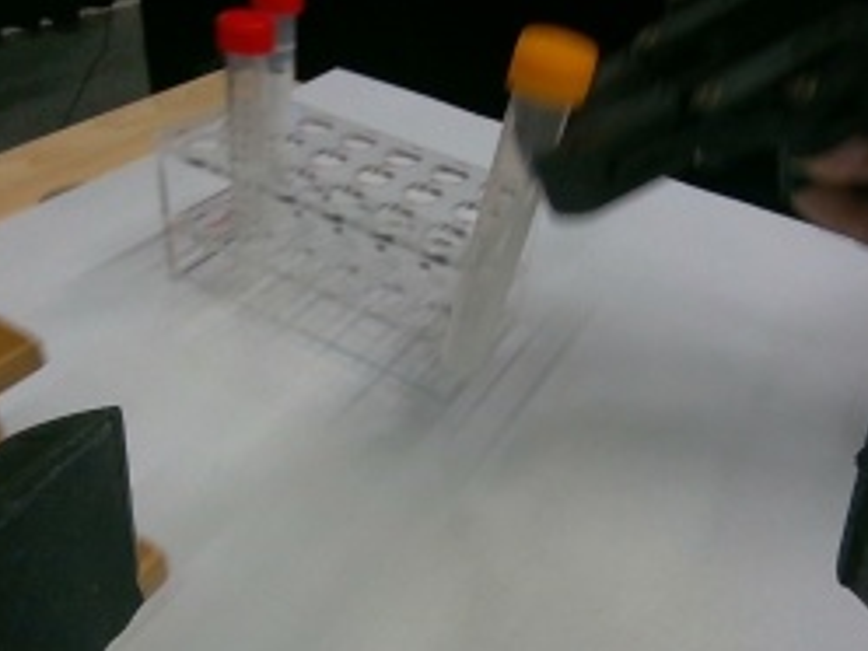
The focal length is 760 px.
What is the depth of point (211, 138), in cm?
34.0
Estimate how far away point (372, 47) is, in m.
1.274
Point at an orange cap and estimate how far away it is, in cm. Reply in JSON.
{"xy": [554, 64], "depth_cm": 19.0}
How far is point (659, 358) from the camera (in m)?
0.371
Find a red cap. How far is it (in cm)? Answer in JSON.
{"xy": [243, 26], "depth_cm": 28.2}
